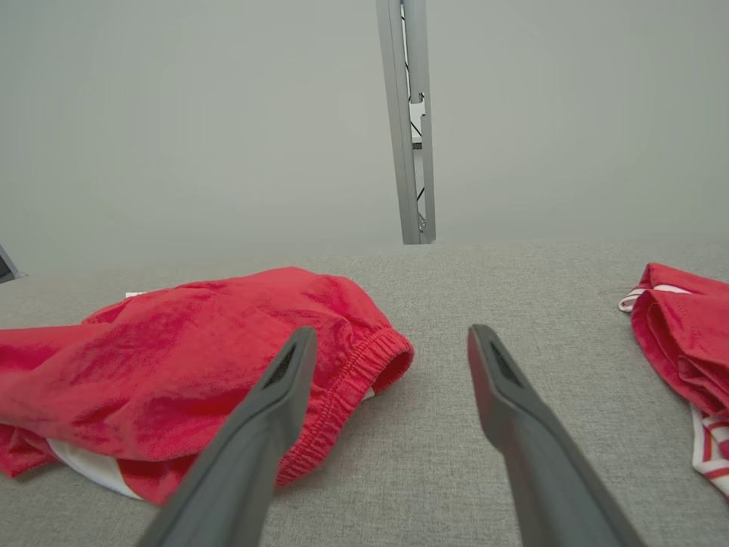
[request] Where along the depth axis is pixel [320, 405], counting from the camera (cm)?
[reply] 18.0
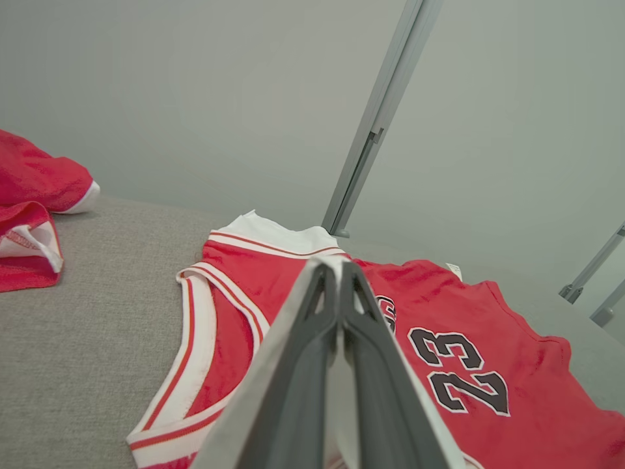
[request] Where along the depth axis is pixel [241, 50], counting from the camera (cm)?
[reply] 56.9
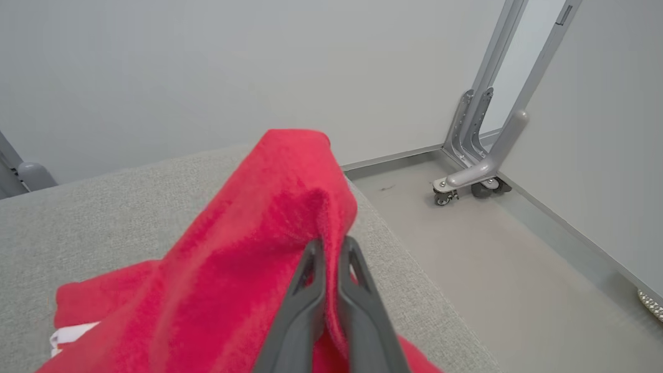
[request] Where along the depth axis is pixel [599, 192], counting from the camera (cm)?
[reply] 58.7
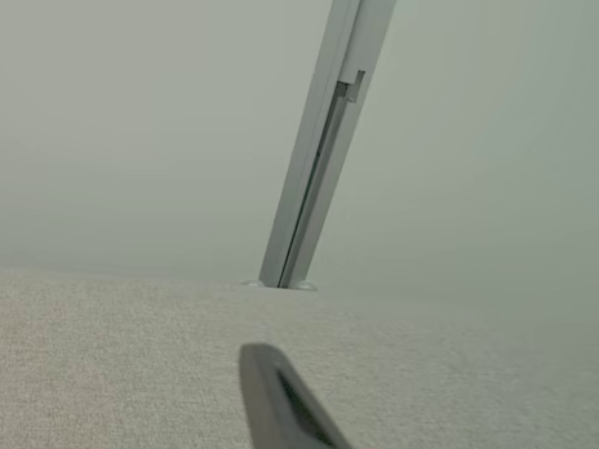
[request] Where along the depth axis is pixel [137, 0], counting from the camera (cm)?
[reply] 65.2
